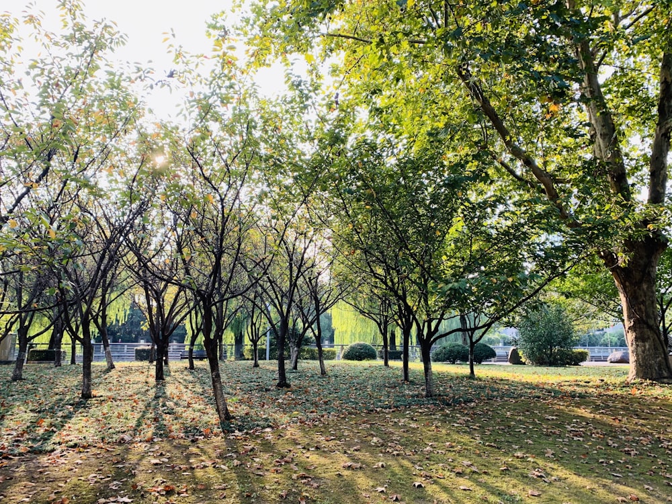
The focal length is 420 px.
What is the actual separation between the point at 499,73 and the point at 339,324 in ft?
67.1

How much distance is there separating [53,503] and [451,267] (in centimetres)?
670

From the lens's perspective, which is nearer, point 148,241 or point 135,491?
point 135,491

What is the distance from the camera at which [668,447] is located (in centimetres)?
606

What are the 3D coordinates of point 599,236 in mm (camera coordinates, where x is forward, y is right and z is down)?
(7270, 4569, -274)

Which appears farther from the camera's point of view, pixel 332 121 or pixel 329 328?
pixel 329 328

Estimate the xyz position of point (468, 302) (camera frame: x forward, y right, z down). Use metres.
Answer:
(7.20, 2.27, 0.86)

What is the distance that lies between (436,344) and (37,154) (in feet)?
97.0

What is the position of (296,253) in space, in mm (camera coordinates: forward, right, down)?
(13367, -1273, 32)

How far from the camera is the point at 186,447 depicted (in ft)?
18.9

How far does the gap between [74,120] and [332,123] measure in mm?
4766

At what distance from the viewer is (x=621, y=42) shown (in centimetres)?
913

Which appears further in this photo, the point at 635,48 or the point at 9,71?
the point at 635,48

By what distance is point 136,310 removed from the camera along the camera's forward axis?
40000mm

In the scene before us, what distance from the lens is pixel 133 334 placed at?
42188mm

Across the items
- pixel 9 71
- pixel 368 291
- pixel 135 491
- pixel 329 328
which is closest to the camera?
pixel 135 491

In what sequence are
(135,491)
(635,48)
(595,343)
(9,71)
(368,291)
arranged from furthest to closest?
(595,343)
(368,291)
(635,48)
(9,71)
(135,491)

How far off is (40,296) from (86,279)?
1.50m

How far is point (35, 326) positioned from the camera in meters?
21.4

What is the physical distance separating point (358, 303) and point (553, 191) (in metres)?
11.7

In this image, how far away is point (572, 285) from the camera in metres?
14.5

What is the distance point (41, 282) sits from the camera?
36.4 feet

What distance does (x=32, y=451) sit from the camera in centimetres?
557
